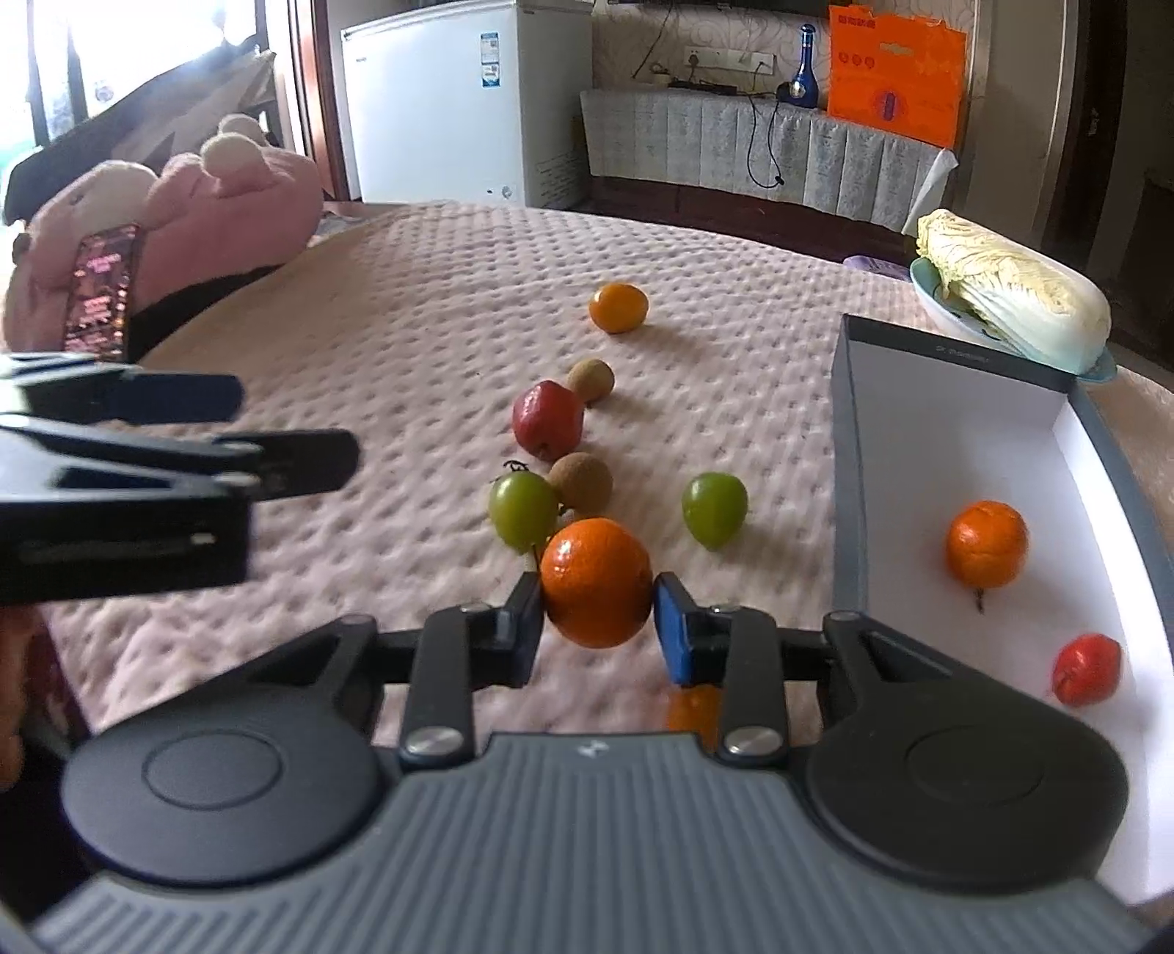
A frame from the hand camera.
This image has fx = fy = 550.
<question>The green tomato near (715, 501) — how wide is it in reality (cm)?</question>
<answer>Looks like 2.8 cm.</answer>
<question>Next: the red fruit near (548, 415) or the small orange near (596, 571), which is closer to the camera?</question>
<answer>The small orange, it seems.</answer>
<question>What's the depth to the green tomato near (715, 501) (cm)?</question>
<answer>Looks like 20.9 cm.</answer>
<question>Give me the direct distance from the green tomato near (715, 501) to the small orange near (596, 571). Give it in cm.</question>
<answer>That's roughly 8.8 cm.</answer>
